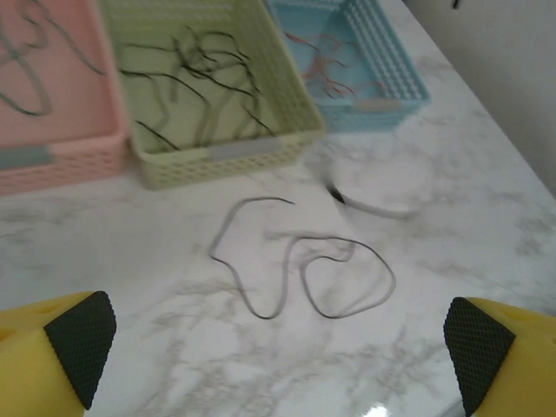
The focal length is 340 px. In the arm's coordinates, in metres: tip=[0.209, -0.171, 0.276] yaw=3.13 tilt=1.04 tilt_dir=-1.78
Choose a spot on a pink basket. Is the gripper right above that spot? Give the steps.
Pink basket: at (85, 93)
Going straight down, the gripper lands at: (191, 365)
Offset right in the picture ~ -0.168 m
Offset up in the picture ~ 0.294 m
Picture right, in the arm's axes = (cos(yaw), sin(yaw)) = (cos(3.13), sin(3.13)) = (-1.000, 0.012)
Picture up, in the arm's axes = (-sin(yaw), cos(yaw)) = (-0.012, -1.000)
Move = offset right * picture right + offset up * picture up = -0.168 * (-1.000, 0.012) + 0.294 * (-0.012, -1.000) = (0.164, -0.296) m
New position = tip + move = (0.209, -0.171) + (0.164, -0.296) = (0.373, -0.467) m
Distance to move = sqrt(0.164**2 + (-0.296)**2) = 0.338 m
Lined up (within 0.02 m)? 0.338 >= 0.02, so no
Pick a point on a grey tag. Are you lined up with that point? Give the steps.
Grey tag: at (265, 145)
Going straight down, the gripper lands at: (191, 365)
Offset right in the picture ~ 0.040 m
Offset up in the picture ~ 0.208 m
Picture right, in the arm's axes = (cos(yaw), sin(yaw)) = (cos(3.13), sin(3.13)) = (-1.000, 0.012)
Picture up, in the arm's axes = (-sin(yaw), cos(yaw)) = (-0.012, -1.000)
Move = offset right * picture right + offset up * picture up = 0.040 * (-1.000, 0.012) + 0.208 * (-0.012, -1.000) = (-0.042, -0.208) m
New position = tip + move = (0.209, -0.171) + (-0.042, -0.208) = (0.167, -0.379) m
Distance to move = sqrt((-0.042)**2 + (-0.208)**2) = 0.212 m
Lined up (within 0.02 m)? 0.212 >= 0.02, so no
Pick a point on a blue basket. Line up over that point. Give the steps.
Blue basket: at (369, 106)
Going straight down, the gripper lands at: (191, 365)
Offset right in the picture ~ 0.178 m
Offset up in the picture ~ 0.311 m
Picture right, in the arm's axes = (cos(yaw), sin(yaw)) = (cos(3.13), sin(3.13)) = (-1.000, 0.012)
Picture up, in the arm's axes = (-sin(yaw), cos(yaw)) = (-0.012, -1.000)
Move = offset right * picture right + offset up * picture up = 0.178 * (-1.000, 0.012) + 0.311 * (-0.012, -1.000) = (-0.182, -0.309) m
New position = tip + move = (0.209, -0.171) + (-0.182, -0.309) = (0.027, -0.480) m
Distance to move = sqrt((-0.182)**2 + (-0.309)**2) = 0.359 m
Lined up already (within 0.02 m)? 0.359 >= 0.02, so no
